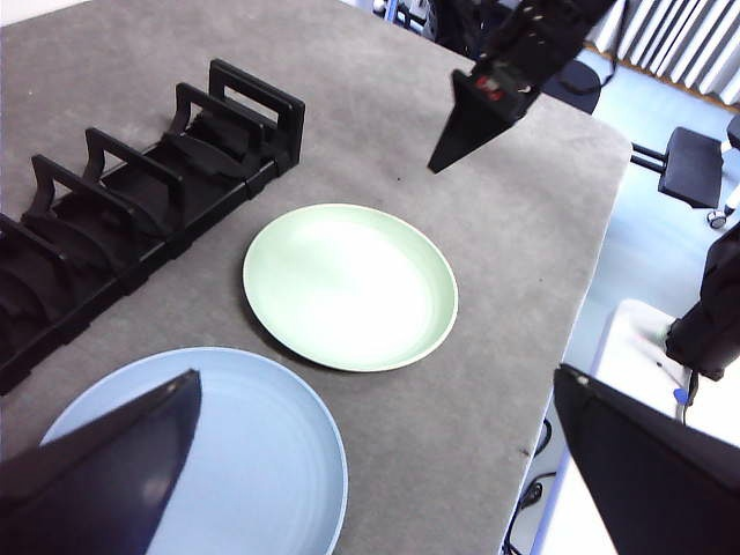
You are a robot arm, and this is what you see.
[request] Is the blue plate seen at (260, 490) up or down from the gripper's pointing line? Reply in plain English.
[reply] In the gripper's own frame, pointing straight at the blue plate seen at (260, 490) requires the gripper to move down.
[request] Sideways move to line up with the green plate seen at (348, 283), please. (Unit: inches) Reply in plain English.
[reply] Lining my fingers up with the green plate seen at (348, 283) takes a sideways move of 1.2 in left.
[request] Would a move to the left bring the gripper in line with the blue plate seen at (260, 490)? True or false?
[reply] True.
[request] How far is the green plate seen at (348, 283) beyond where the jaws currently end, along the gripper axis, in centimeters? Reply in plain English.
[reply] Moving straight along its axis, the tool tip reaches the level of the green plate seen at (348, 283) after 35.8 cm.
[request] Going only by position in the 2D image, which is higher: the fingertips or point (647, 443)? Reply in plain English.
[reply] The fingertips are higher in the 2D image.
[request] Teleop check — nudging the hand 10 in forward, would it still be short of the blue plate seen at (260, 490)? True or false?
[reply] False.
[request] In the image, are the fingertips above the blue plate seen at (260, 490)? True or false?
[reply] True.
